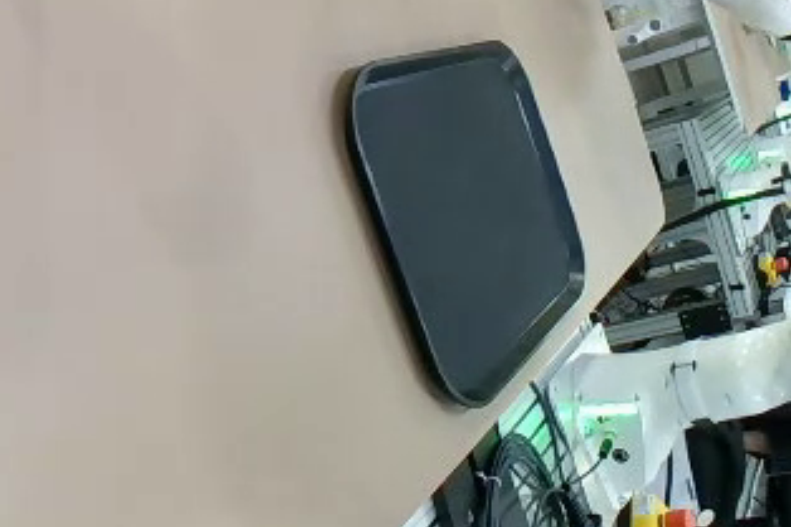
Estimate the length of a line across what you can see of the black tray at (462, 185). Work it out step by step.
Real size ≈ 26.6 cm
Opposite edges: (418, 56), (523, 361)
Apparent size = √((523 − 418)² + (361 − 56)²) = 323 px
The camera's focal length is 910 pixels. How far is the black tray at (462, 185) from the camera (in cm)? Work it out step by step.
Depth = focal length × real size ÷ apparent size = 910 × 26.6 ÷ 323 = 74.9 cm
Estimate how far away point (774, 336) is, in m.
1.116
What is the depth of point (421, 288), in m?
0.647
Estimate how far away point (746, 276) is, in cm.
257.5
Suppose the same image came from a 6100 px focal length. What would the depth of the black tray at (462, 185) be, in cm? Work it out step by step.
Depth = focal length × real size ÷ apparent size = 6100 × 26.6 ÷ 323 = 502.4 cm
